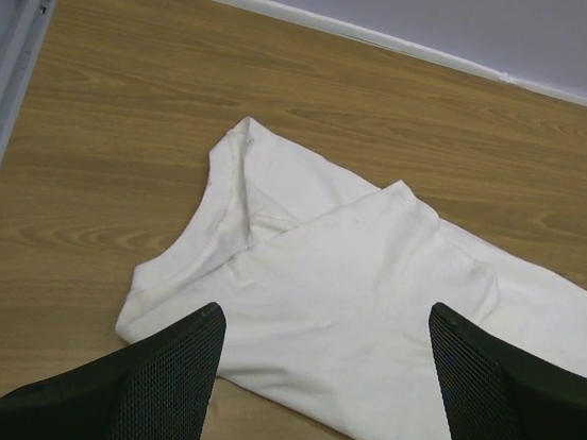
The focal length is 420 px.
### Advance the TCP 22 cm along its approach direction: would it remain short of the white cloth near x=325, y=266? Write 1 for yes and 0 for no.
0

